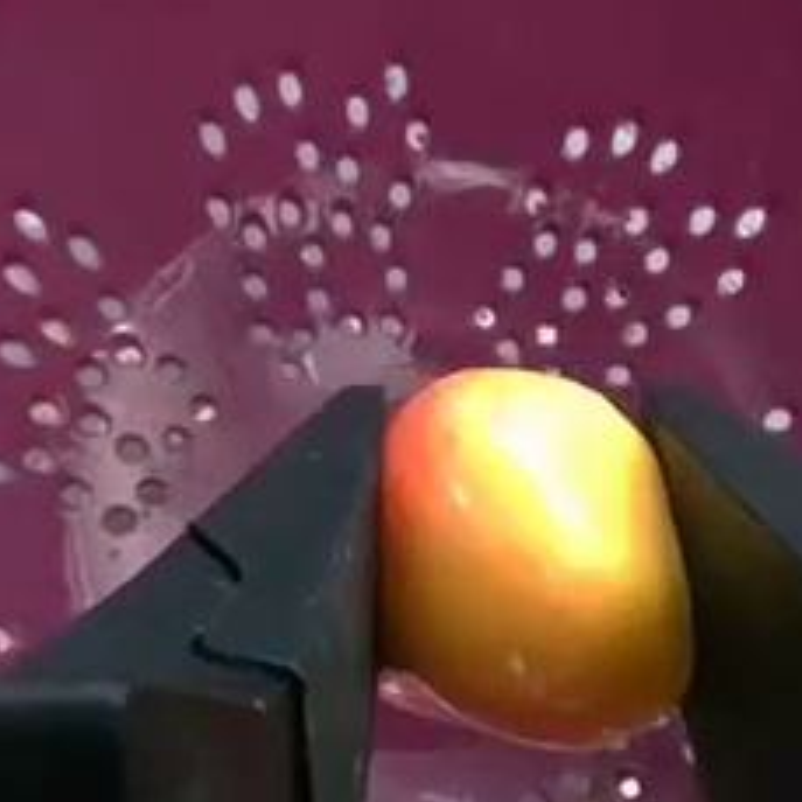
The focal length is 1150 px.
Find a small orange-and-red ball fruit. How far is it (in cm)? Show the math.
Pixel: (530, 558)
Edge pixels: (534, 372), (534, 740)
Size in the image = 740 − 372 = 368 px
Real size ≈ 2.8 cm
Distance = focal length × real size ÷ size in the image = 1150 × 2.8 ÷ 368 = 8.8 cm
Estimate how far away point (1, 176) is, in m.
0.14
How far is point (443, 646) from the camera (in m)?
0.09
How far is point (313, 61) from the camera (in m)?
0.15
